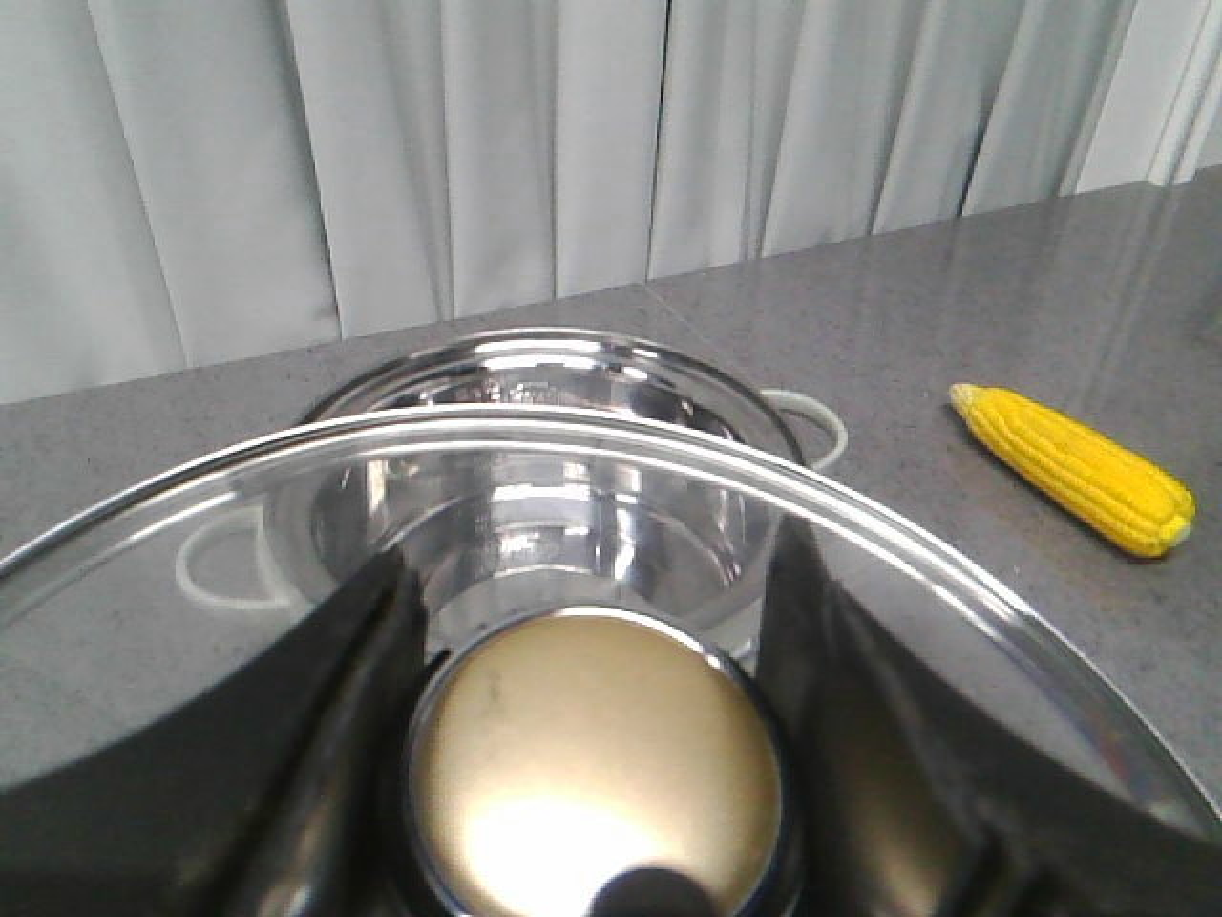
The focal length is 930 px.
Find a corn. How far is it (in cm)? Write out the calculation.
Position in the image: (1114, 488)
Endpoints: (965, 384), (1183, 538)
Size in pixels = sqrt((1183 - 965)^2 + (538 - 384)^2) = 267 px
Physical size ≈ 17.3 cm
Depth = focal length * physical size / size in pixels = 930 * 17.3 / 267 = 60.3 cm
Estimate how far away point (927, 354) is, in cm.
77.1
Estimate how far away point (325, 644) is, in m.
0.091
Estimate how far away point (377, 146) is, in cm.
67.8
